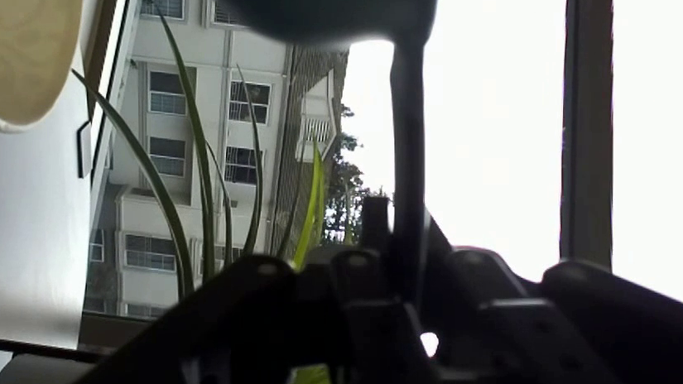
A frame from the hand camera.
the cup seen at x=15, y=8 depth (from camera) (mm): 190
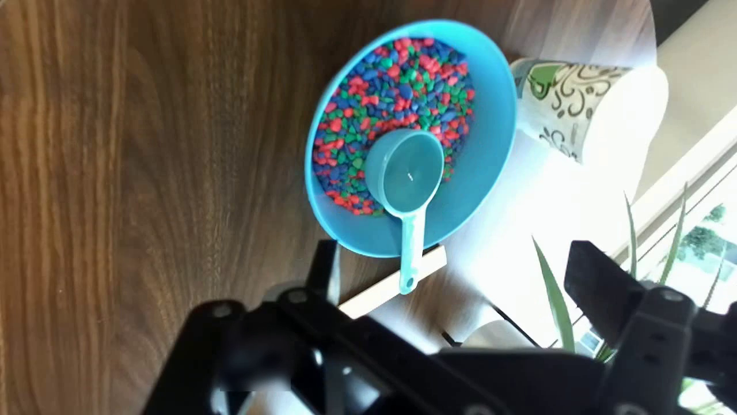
the surface at x=462, y=335 depth (from camera) (mm): 572
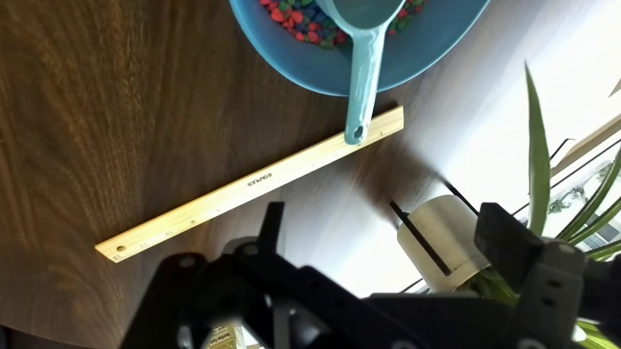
the ruler seen at x=257, y=182 depth (from camera) (mm): 338
